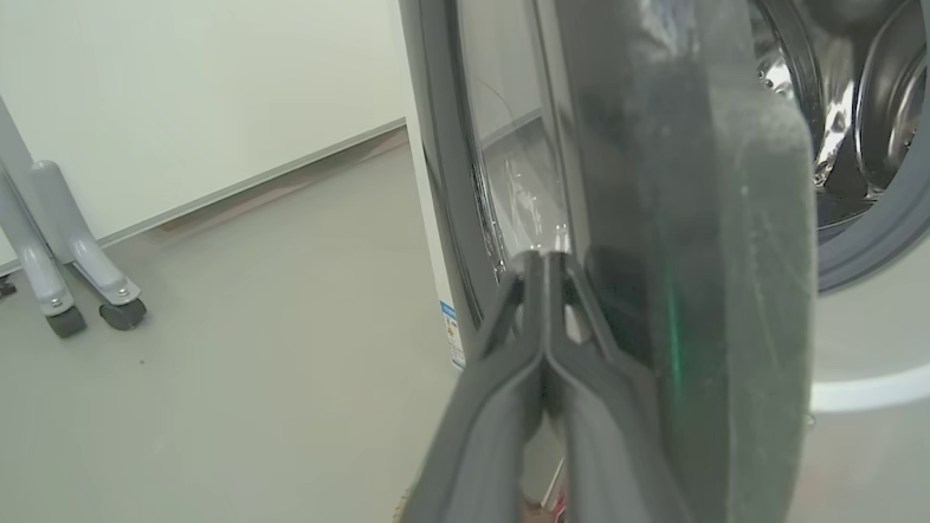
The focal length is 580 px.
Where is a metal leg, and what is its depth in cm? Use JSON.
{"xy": [121, 309], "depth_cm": 88.1}
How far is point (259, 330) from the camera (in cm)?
81.9
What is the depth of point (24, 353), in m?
0.869
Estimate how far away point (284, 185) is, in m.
1.189
